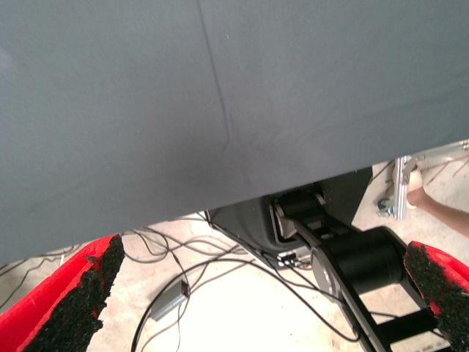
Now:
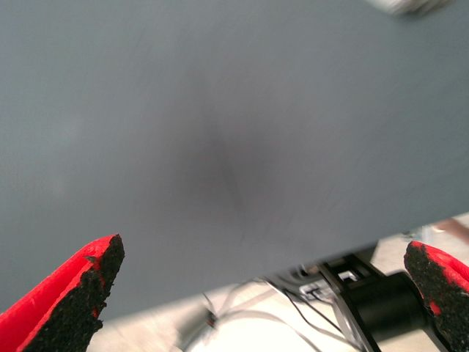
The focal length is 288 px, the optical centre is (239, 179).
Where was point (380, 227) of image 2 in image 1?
[373, 152]
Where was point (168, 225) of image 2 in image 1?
[142, 128]
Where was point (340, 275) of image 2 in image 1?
[319, 235]
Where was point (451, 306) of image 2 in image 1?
on the gripper
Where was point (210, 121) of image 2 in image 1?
out of view
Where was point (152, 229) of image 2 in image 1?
[122, 131]
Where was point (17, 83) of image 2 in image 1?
out of view
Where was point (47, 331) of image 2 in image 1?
on the gripper
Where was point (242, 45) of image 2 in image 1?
out of view
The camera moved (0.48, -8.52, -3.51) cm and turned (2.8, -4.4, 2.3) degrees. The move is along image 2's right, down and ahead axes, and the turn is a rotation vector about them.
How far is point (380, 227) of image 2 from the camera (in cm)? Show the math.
In image 1: (373, 152)
Lens distortion: small
Without the rotation = (373, 152) rotated by (-2.8, 4.4, -2.3) degrees = (399, 159)
Disparity in y = 159 - 227 = -68 px
Pixels from centre = 159 - 179 = -20 px
Depth = (focal length * move down - pixels from centre * move ahead) / disparity = (288 * (-8.52) - (-20) * (-3.51)) / (-68) = (-2453.76 - 70.2) / (-68) = -2523.96 / (-68) = 37.1 cm
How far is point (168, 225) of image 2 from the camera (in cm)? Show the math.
In image 1: (142, 128)
Lens distortion: small
Without the rotation = (142, 128) rotated by (-2.8, 4.4, -2.3) degrees = (165, 147)
Disparity in y = 147 - 225 = -78 px
Pixels from centre = 147 - 179 = -32 px
Depth = (focal length * move down - pixels from centre * move ahead) / disparity = (288 * (-8.52) - (-32) * (-3.51)) / (-78) = (-2453.76 - 112.32) / (-78) = -2566.08 / (-78) = 32.9 cm
